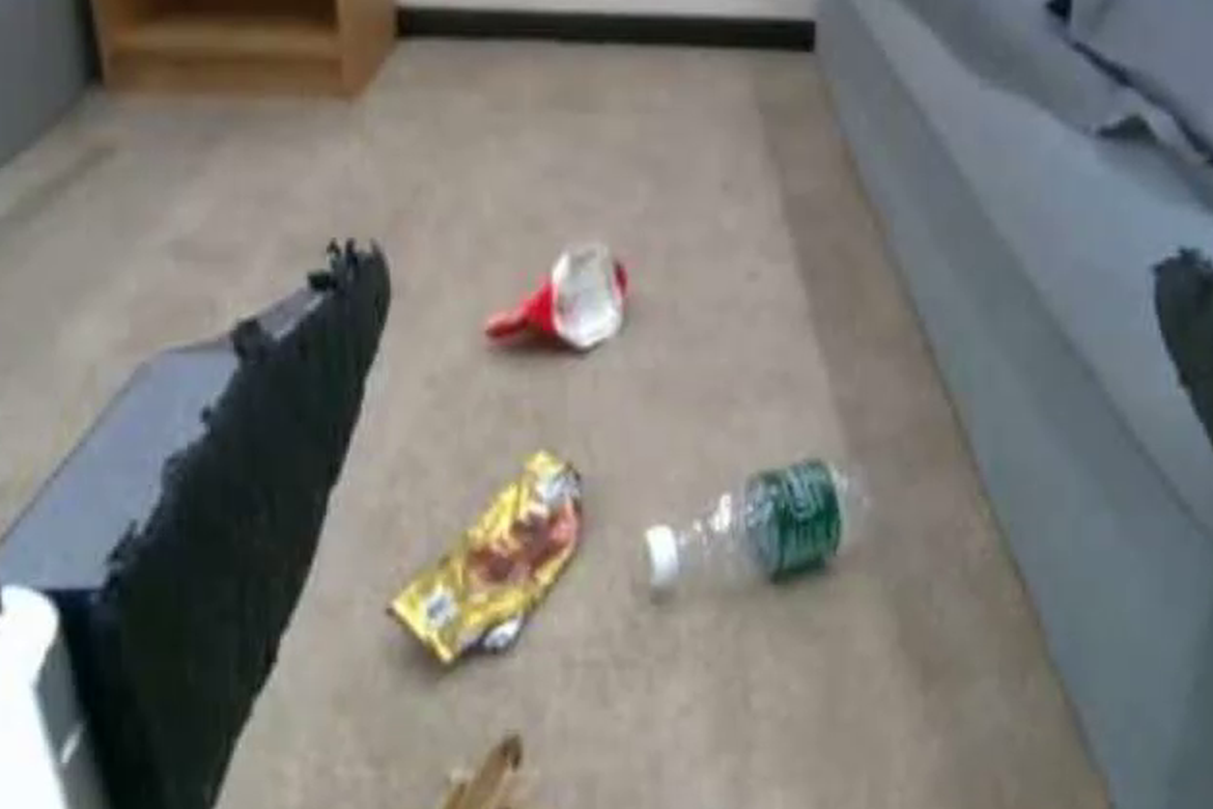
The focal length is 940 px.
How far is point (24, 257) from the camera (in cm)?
108.5
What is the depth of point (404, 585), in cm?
70.8
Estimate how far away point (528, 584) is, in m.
0.706
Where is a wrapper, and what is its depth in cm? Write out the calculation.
Position in the image: (491, 558)
Endpoints: (425, 649), (581, 486)
Size in pixels = √((581 - 425)² + (649 - 486)²) = 226 px
Physical size ≈ 16.8 cm
Distance = focal length · physical size / size in pixels = 940 · 16.8 / 226 = 69.9 cm
